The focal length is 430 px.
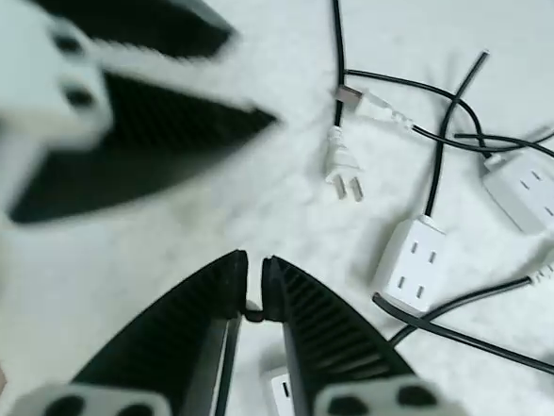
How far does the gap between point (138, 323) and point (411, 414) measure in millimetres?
62

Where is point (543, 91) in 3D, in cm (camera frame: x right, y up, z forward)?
(19.9, 8.7, 32.5)

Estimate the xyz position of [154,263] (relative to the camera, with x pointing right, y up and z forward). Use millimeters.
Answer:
(-69, -31, 240)

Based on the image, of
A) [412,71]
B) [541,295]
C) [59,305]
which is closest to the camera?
[59,305]

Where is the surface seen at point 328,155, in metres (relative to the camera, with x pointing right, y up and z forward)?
(0.033, 0.034, 0.277)

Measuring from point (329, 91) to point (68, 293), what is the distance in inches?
8.12

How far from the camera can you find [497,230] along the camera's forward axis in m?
0.280

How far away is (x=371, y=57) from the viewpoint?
12.25 inches

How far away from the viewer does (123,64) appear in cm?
27.8

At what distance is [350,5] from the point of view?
32.4cm

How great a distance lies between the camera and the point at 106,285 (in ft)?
0.757

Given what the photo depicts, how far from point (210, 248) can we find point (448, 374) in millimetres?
153

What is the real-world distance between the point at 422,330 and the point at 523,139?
0.159 m

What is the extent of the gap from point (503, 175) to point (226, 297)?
0.731 feet

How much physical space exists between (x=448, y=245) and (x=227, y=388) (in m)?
0.158

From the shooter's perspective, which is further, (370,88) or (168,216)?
(370,88)

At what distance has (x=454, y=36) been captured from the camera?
0.329 metres

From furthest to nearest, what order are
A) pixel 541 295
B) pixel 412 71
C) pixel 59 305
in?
1. pixel 412 71
2. pixel 541 295
3. pixel 59 305

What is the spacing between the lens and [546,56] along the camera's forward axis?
0.339 metres

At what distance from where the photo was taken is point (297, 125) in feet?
0.949

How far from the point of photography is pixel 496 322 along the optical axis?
26.1 cm

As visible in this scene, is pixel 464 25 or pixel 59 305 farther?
pixel 464 25

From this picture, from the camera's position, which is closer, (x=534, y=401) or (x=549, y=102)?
(x=534, y=401)
